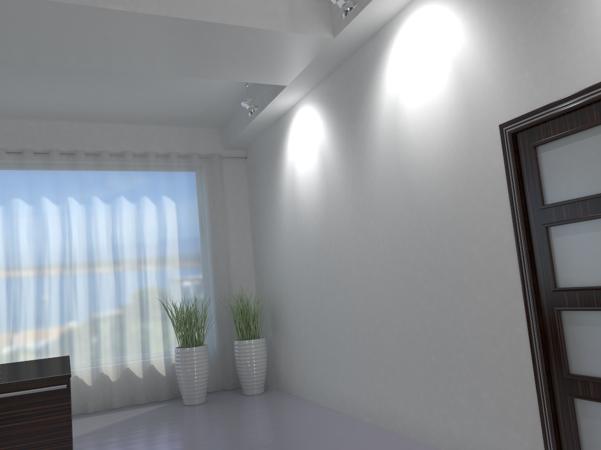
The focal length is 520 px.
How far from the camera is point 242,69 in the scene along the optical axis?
15.3ft

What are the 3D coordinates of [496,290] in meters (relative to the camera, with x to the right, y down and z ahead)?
(1.18, 0.39, 3.13)

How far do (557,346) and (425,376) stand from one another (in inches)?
46.8

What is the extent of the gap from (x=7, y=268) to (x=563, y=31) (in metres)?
5.82

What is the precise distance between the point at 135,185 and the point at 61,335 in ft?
6.49

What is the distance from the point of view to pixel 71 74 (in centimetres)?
512

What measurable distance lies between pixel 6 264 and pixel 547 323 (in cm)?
554

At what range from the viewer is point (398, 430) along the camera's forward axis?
4121 mm

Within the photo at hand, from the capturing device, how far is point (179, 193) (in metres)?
6.77

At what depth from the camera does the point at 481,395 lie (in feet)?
10.8

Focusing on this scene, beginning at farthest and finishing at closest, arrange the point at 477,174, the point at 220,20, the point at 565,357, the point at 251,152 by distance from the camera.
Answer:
the point at 251,152
the point at 220,20
the point at 477,174
the point at 565,357

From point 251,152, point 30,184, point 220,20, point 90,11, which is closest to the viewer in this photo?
point 90,11

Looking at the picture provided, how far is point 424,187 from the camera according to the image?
3.73 m

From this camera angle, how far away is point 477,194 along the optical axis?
10.7 ft

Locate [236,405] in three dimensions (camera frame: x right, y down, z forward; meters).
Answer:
(-0.70, 1.98, 5.69)

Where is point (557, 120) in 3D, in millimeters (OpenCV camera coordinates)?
(1351, -551, 2738)

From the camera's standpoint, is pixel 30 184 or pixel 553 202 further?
pixel 30 184

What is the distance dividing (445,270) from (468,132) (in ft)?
3.08

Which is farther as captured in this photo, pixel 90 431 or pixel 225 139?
pixel 225 139

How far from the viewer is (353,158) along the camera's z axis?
4.61m

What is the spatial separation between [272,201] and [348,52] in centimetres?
237

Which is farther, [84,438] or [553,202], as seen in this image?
[84,438]

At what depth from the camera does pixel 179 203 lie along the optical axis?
674 cm
